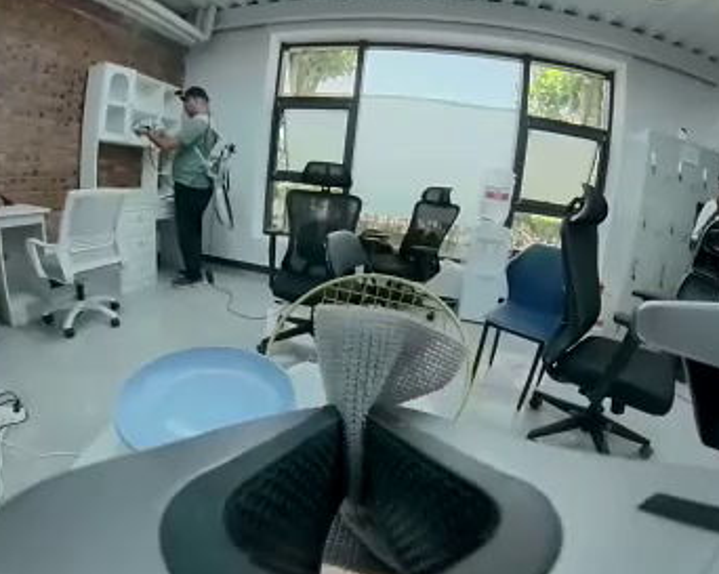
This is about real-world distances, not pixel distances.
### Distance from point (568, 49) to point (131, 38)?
Just about 4.09 metres.

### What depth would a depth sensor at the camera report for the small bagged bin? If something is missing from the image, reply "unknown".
unknown

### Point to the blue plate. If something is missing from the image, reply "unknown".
(207, 396)

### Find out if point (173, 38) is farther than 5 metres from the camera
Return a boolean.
False

